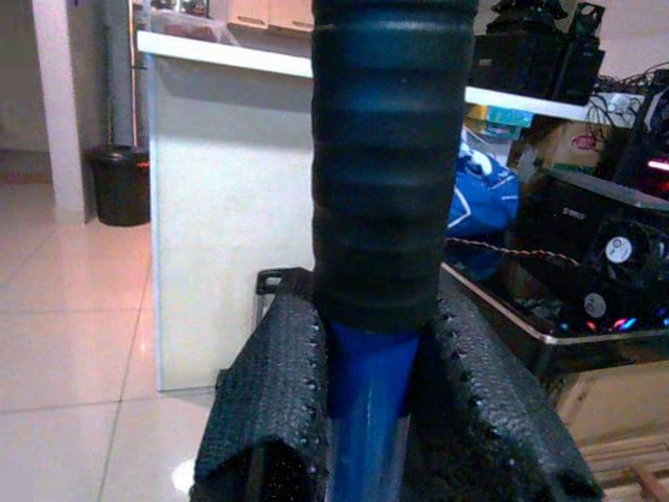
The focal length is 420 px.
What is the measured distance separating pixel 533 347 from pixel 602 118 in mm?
886

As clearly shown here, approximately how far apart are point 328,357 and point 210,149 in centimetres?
104.6

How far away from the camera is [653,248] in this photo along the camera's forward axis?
75.2cm

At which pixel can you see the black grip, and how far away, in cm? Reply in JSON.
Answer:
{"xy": [382, 157], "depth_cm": 6.2}

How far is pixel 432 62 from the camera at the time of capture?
0.198 feet

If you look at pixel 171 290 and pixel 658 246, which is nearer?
pixel 658 246

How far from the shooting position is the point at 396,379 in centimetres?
7.5

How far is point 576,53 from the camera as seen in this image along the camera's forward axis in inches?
42.06

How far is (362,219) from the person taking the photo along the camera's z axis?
65mm

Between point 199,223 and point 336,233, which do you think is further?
point 199,223

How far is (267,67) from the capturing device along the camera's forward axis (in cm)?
84.5

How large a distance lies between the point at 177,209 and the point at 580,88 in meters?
1.10

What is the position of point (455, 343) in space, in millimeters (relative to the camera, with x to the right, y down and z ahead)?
(20, 16, 69)

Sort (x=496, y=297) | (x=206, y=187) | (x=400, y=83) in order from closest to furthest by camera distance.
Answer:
(x=400, y=83) < (x=496, y=297) < (x=206, y=187)

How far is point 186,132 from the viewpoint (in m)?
1.01

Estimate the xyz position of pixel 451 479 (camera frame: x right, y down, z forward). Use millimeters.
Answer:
(18, 35, 64)

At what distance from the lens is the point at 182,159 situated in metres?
1.03
